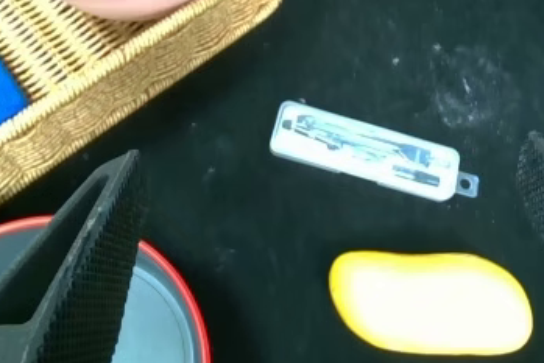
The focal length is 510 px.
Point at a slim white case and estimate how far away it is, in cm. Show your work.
Position in the image: (367, 151)
Opposite edges: (275, 125), (477, 184)
Apparent size = sqrt((477 - 275)^2 + (184 - 125)^2) = 210 px
Real size: about 14.5 cm
Distance from the camera = focal length * real size / apparent size = 510 * 14.5 / 210 = 35.2 cm
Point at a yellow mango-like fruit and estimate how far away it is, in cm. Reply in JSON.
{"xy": [432, 301], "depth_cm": 27.7}
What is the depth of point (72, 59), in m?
0.321
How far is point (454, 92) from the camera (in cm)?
36.6
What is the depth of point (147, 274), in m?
0.294
